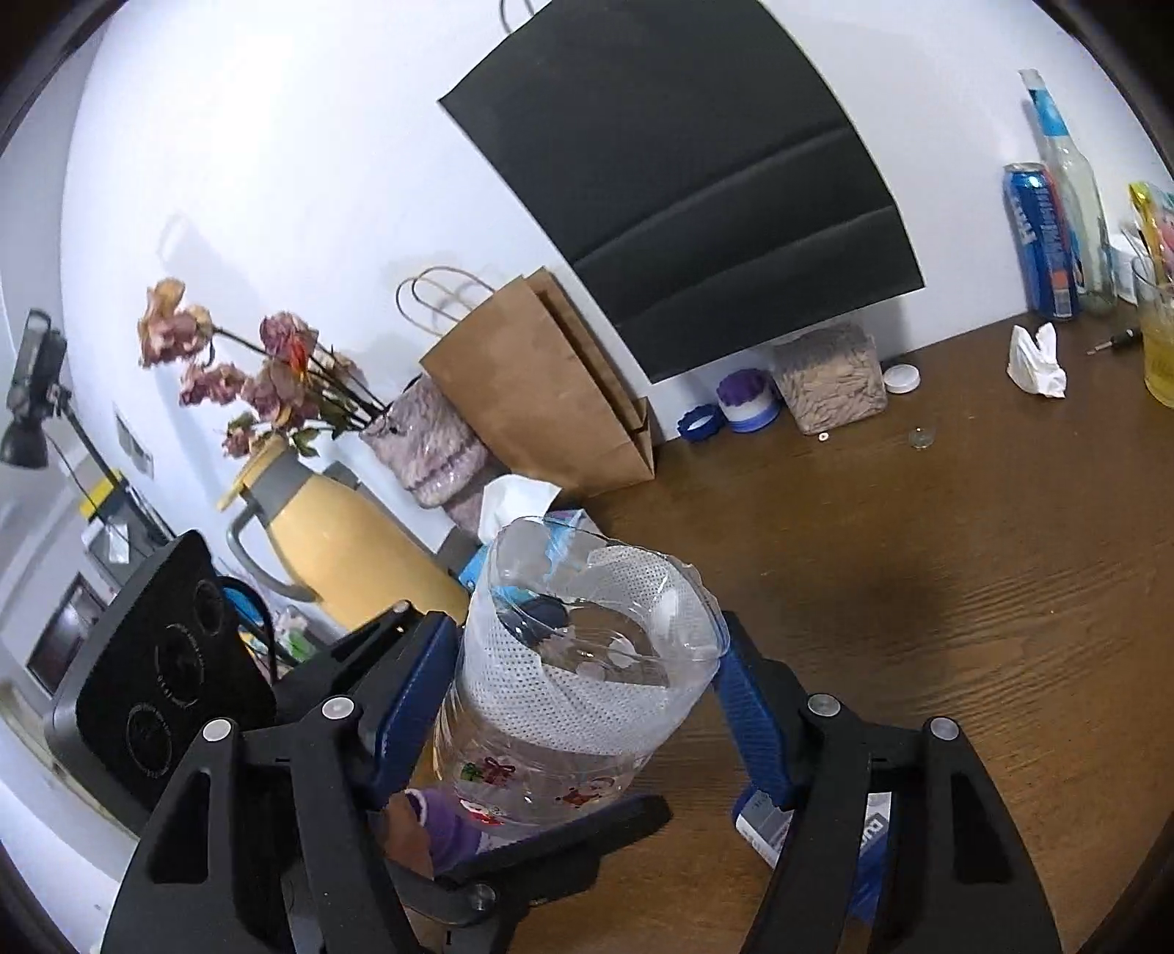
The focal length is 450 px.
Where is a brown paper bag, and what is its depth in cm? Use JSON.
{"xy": [543, 390], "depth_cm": 48.8}
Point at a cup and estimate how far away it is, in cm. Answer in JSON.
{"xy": [579, 682], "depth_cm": 8.5}
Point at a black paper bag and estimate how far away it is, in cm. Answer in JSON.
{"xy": [682, 169], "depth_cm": 24.5}
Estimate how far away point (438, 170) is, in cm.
38.2
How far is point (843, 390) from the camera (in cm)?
34.5
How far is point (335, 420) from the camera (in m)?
0.53
